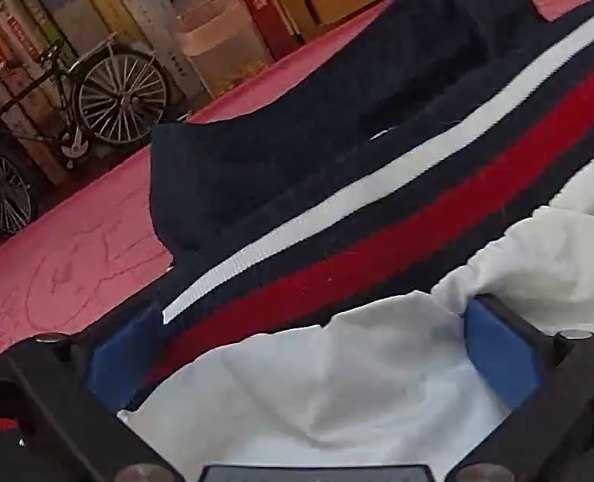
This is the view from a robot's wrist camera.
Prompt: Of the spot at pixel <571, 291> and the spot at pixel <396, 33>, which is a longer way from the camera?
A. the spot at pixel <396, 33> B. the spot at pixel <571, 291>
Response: A. the spot at pixel <396, 33>

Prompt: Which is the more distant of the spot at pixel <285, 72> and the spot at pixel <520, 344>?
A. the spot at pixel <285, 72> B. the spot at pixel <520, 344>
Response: A. the spot at pixel <285, 72>

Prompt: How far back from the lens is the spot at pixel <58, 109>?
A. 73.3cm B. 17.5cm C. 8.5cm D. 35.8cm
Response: D. 35.8cm

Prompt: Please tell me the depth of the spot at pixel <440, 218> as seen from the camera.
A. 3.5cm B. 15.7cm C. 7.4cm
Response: B. 15.7cm

